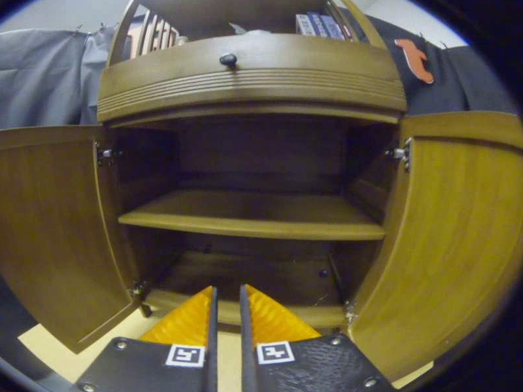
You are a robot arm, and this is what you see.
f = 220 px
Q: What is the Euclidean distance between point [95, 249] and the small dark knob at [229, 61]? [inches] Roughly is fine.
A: 18 inches
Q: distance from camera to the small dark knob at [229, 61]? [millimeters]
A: 261 millimeters
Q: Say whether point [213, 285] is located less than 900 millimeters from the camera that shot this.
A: Yes
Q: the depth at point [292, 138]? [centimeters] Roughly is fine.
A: 65 centimeters
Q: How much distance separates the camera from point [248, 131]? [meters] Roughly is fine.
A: 0.64 meters
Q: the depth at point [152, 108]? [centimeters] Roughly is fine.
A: 30 centimeters
